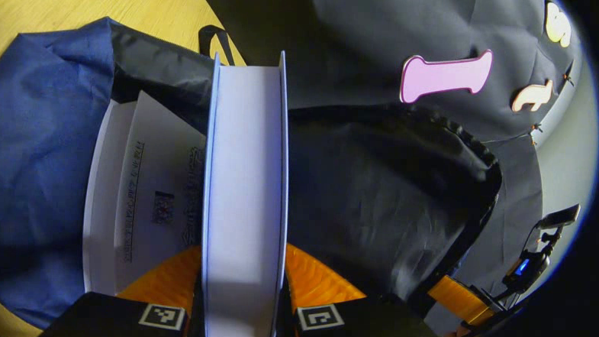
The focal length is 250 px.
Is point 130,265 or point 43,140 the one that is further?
point 130,265

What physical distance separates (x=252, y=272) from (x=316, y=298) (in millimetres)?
34

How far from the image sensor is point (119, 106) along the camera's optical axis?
0.13 m

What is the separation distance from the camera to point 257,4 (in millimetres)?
322

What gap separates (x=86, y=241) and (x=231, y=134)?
0.13m

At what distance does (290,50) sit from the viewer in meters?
0.45

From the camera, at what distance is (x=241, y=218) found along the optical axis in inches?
4.30

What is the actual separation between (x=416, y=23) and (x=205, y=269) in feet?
1.73

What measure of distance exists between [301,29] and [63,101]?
1.374 ft

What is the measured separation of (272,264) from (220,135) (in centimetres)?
7.6

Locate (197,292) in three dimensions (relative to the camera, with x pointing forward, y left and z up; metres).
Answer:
(0.089, 0.041, -0.065)

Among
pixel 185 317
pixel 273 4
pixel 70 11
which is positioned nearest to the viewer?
pixel 185 317

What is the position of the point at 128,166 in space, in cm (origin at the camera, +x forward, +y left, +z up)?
(12.1, 10.3, -0.1)

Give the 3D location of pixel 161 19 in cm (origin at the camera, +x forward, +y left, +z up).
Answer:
(20.6, 15.9, 20.7)

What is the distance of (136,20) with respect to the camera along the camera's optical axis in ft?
0.55

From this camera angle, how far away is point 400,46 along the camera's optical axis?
0.41 meters

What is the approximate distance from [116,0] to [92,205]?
0.22 meters

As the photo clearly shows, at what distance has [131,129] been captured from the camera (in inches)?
4.85

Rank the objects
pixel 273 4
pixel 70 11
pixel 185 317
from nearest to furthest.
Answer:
pixel 185 317 → pixel 70 11 → pixel 273 4

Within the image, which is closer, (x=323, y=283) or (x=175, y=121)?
(x=323, y=283)

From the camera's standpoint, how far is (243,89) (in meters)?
0.12

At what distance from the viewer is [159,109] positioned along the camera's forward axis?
151 millimetres

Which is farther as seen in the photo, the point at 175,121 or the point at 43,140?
the point at 175,121
